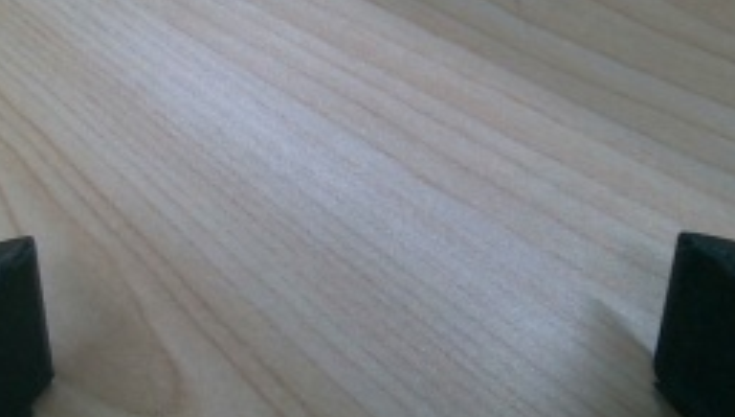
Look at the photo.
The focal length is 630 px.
Operator: Give an estimate of the distance between the surface at (242, 30) and the surface at (607, 191). Roughly is fine. Reply in plain English.
Robot: The estimated distance from the surface at (607, 191) to the surface at (242, 30) is 77mm.
Operator: Distance of the surface at (193, 107) from the lens? Roughly is fine. Reply in plain English.
Robot: The surface at (193, 107) lies at roughly 118mm from the camera.
Operator: Less than 52mm between the lens and the surface at (242, 30)?
Robot: No
Operator: What's the distance from my viewpoint to the surface at (607, 191)? Roughly is fine. Reply in plain English.
Robot: As far as I can tell, the surface at (607, 191) is 119mm from the camera.
